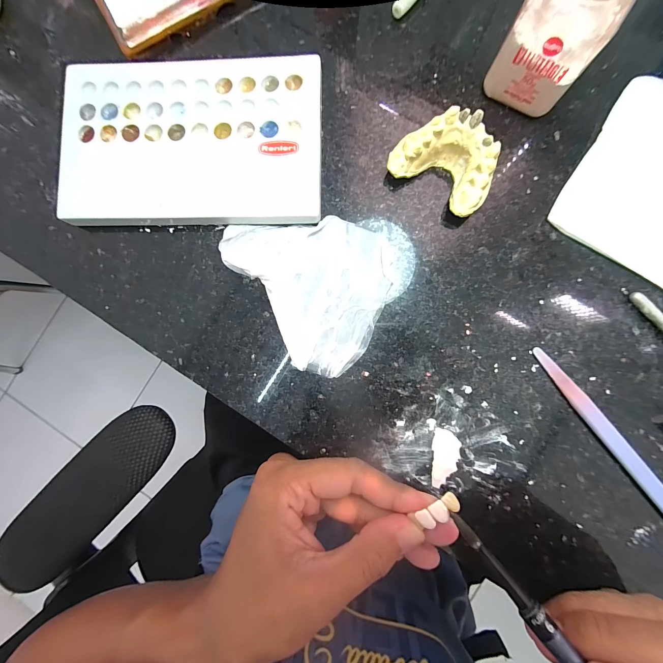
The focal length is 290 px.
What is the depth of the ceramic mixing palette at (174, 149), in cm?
17.2
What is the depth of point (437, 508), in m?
0.133
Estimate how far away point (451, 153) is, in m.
0.145
